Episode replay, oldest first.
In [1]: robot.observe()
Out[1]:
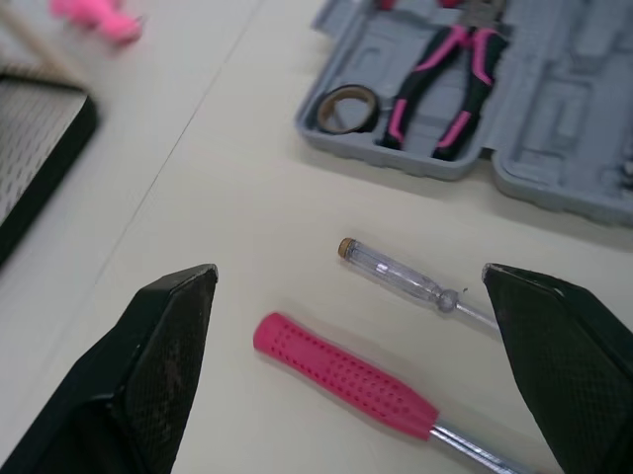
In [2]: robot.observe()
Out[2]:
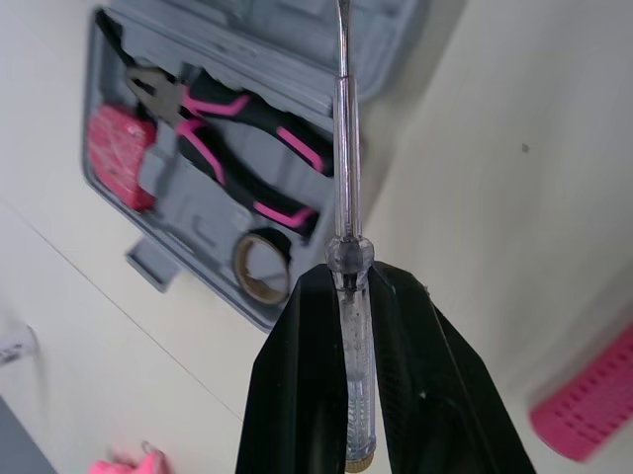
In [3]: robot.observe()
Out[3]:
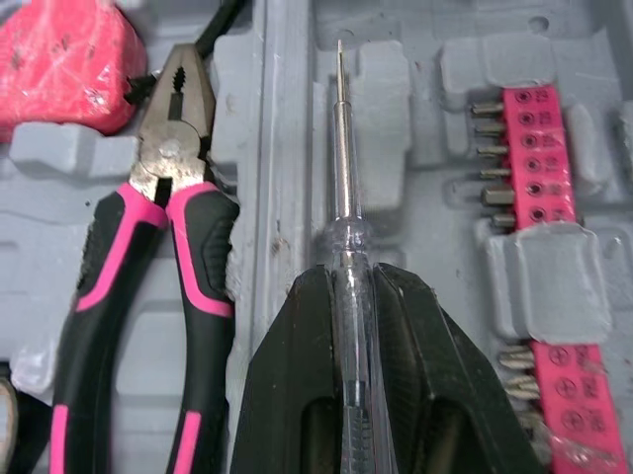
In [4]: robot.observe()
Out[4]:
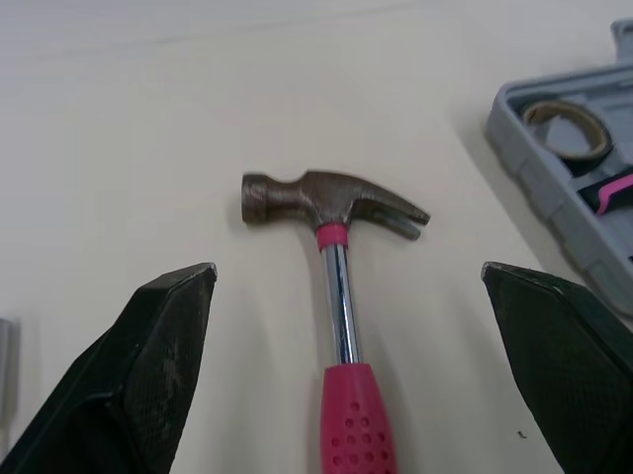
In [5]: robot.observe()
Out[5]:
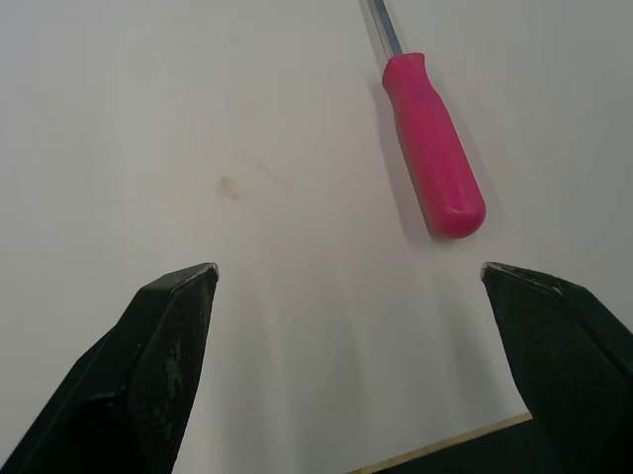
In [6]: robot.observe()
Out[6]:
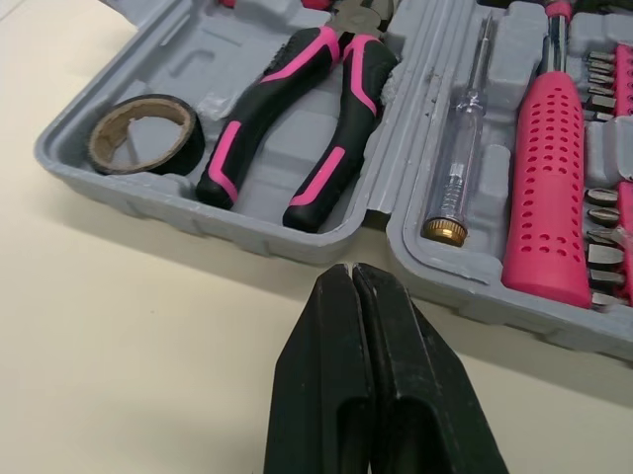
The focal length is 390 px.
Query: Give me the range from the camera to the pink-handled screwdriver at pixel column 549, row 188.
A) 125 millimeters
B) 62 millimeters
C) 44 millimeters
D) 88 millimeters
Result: A) 125 millimeters
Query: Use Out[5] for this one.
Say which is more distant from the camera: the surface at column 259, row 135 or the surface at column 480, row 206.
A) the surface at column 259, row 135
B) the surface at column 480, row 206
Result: A) the surface at column 259, row 135
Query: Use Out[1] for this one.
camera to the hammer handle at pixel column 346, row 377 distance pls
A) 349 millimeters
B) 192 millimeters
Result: B) 192 millimeters
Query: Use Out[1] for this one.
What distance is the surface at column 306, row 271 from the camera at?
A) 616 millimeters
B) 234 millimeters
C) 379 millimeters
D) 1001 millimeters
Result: B) 234 millimeters
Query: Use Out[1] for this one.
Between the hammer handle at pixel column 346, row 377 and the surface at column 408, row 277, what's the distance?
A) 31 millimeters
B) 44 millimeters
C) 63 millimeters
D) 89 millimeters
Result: C) 63 millimeters
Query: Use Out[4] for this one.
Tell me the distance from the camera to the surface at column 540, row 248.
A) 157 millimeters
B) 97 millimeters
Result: A) 157 millimeters
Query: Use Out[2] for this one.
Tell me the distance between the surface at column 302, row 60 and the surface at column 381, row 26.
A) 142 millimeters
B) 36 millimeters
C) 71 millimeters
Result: B) 36 millimeters
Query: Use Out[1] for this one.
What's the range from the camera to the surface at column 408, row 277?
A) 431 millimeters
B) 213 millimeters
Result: B) 213 millimeters
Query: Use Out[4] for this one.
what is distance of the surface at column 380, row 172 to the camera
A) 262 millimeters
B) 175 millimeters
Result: B) 175 millimeters
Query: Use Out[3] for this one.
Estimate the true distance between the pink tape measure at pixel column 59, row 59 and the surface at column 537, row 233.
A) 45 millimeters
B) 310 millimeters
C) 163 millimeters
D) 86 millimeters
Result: C) 163 millimeters
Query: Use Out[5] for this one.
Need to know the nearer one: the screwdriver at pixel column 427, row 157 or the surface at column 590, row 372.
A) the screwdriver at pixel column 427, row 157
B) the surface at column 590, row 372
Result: B) the surface at column 590, row 372
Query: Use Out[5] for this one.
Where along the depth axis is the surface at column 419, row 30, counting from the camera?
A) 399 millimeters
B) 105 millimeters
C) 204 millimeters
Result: C) 204 millimeters
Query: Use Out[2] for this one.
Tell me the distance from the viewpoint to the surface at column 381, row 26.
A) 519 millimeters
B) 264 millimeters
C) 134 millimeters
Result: C) 134 millimeters
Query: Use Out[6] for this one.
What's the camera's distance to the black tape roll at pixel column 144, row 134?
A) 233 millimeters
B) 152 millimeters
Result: B) 152 millimeters
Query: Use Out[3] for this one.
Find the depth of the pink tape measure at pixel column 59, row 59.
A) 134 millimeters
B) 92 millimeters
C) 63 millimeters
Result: A) 134 millimeters
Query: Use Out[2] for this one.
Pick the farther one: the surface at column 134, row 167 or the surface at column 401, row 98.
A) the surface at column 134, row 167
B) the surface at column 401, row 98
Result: A) the surface at column 134, row 167
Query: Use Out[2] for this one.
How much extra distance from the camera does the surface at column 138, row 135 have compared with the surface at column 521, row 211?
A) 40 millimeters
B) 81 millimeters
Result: B) 81 millimeters
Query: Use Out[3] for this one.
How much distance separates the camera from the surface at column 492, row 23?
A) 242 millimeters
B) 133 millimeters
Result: B) 133 millimeters
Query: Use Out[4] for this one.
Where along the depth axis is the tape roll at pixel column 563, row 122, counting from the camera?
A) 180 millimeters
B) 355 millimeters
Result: A) 180 millimeters
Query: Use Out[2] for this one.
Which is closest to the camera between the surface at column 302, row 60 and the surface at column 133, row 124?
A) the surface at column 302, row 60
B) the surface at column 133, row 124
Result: A) the surface at column 302, row 60
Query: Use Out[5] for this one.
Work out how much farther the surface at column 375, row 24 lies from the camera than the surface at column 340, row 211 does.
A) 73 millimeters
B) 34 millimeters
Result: B) 34 millimeters
